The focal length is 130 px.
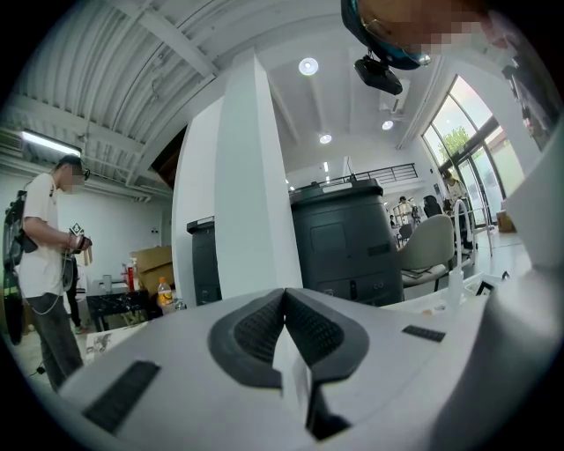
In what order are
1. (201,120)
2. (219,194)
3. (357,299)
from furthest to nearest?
(201,120) > (357,299) > (219,194)

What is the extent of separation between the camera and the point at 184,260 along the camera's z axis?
91.8 cm

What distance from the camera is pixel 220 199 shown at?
1.382 ft

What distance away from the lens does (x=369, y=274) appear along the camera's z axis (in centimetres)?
50.2

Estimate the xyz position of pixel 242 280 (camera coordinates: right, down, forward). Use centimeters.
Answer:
(-11.4, 16.1, 35.6)

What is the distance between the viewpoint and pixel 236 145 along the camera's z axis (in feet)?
1.407

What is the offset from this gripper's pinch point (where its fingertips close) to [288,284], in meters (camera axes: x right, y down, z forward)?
(0.009, 0.124, 0.264)

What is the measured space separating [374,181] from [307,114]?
5.975 m

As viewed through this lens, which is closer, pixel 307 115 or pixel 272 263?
pixel 272 263

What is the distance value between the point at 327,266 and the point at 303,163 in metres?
6.428

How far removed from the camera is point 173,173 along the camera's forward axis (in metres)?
1.944

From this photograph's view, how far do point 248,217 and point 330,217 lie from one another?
0.376 meters

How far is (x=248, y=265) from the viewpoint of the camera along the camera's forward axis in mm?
353

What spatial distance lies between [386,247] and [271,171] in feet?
1.913

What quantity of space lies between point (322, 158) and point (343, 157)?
38.85 inches

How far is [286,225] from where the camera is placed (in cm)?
47.5

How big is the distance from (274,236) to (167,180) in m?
2.850

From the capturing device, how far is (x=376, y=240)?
52.0 centimetres

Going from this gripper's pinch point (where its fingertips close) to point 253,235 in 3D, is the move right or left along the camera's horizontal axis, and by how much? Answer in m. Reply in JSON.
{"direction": "left", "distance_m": 0.088}

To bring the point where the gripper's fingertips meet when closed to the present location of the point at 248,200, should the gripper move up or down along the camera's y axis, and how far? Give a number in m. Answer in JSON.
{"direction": "up", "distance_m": 0.124}

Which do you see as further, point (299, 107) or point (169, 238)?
point (299, 107)

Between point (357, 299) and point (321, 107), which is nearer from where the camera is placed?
point (357, 299)

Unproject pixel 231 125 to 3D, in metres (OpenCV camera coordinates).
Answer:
(-0.215, -0.415, 0.461)

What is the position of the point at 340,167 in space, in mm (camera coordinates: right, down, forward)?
(2685, -2641, 5629)

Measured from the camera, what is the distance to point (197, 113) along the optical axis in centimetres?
109.2

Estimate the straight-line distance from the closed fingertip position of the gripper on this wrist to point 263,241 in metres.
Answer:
0.242

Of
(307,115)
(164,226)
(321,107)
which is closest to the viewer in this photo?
(164,226)
